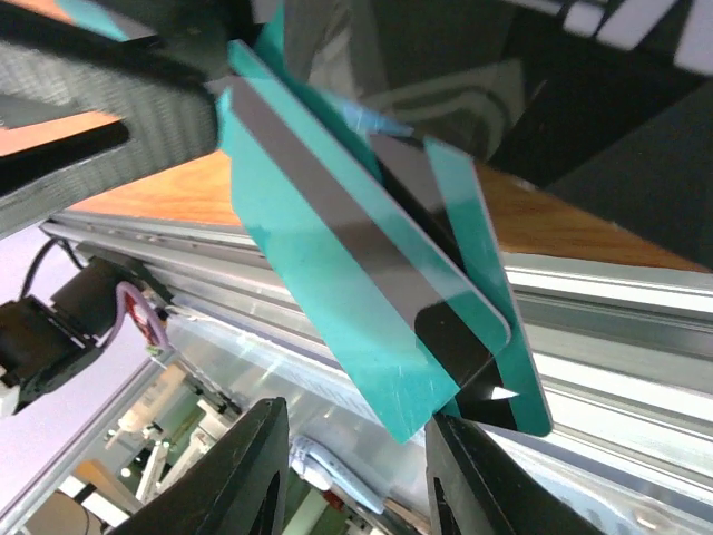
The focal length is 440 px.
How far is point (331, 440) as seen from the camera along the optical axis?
0.502 metres

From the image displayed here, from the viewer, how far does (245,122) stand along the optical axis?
10.3cm

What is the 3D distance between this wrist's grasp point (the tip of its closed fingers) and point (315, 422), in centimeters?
41.4

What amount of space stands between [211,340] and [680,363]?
0.402m

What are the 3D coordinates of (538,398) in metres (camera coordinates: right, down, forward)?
(0.033, 0.024, 0.079)

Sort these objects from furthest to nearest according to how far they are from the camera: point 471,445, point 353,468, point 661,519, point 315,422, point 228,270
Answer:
point 353,468 → point 315,422 → point 228,270 → point 661,519 → point 471,445

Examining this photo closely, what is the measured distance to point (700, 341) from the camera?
0.093 metres

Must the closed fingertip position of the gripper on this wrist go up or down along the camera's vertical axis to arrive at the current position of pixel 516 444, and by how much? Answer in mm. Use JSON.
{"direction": "down", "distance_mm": 38}

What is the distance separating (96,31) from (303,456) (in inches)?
21.93

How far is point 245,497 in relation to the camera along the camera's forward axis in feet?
0.223

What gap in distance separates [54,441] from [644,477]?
32.99 inches

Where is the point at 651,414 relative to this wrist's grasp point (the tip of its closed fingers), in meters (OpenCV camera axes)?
(0.078, 0.006, 0.019)

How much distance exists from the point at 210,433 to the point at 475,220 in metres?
1.450

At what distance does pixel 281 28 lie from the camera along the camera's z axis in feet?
0.290

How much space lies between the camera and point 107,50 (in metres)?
0.072

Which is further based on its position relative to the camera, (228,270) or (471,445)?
(228,270)

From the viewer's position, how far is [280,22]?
88mm

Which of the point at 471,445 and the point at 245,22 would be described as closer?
the point at 471,445

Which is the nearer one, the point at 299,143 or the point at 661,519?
the point at 299,143

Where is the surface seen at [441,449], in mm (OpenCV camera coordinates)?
(17, 36, 84)

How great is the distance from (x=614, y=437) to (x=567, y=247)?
7.7 centimetres

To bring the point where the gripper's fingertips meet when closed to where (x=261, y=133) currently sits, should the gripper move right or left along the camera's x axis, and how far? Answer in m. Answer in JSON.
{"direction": "left", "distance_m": 0.022}

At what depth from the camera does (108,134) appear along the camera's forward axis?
0.282 feet

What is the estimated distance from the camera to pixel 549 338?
120mm

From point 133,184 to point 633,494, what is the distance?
0.262 metres

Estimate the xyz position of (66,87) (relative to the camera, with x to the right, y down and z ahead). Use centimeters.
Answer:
(-4.8, -2.9, 7.2)

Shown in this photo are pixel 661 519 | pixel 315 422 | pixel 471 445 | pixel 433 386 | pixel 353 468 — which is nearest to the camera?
pixel 471 445
